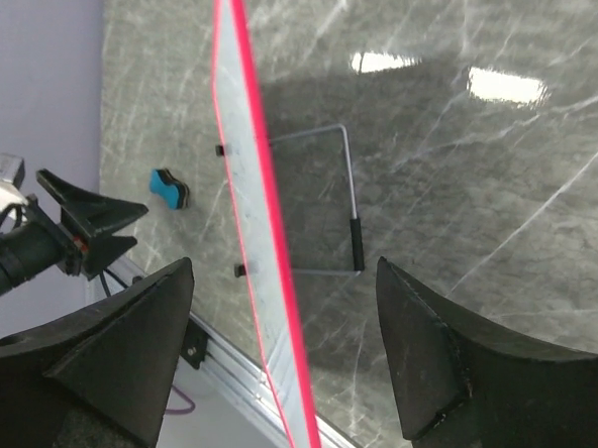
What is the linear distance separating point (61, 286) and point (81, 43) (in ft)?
1.564

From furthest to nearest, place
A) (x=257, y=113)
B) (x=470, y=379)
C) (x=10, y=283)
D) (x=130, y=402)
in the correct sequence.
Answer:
(x=10, y=283)
(x=257, y=113)
(x=130, y=402)
(x=470, y=379)

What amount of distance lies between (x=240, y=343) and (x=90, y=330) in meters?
0.489

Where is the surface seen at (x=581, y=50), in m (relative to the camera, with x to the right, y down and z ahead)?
(0.191, -0.117, 0.265)

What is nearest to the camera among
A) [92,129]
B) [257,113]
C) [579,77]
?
[257,113]

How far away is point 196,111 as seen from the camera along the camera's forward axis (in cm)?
52.7

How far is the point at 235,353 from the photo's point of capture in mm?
556

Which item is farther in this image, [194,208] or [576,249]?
[194,208]

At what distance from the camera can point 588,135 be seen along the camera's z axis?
0.270 metres

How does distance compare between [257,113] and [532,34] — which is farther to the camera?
[532,34]

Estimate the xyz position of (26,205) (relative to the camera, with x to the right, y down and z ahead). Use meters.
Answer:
(-0.302, -0.021, 0.435)

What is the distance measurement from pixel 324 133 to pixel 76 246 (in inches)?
11.89

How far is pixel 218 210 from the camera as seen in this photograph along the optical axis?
1.743 feet

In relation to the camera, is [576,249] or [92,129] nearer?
[576,249]

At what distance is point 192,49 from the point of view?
512mm

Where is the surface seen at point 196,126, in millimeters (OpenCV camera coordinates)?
(-138, -132, 532)

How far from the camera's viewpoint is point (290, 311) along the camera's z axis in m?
0.207

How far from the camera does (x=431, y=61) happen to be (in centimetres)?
32.7

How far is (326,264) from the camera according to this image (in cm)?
43.2

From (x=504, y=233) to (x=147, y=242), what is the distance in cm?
54.1

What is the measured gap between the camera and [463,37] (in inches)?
12.15

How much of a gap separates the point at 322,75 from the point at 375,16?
0.073 m

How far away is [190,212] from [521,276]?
0.427 meters
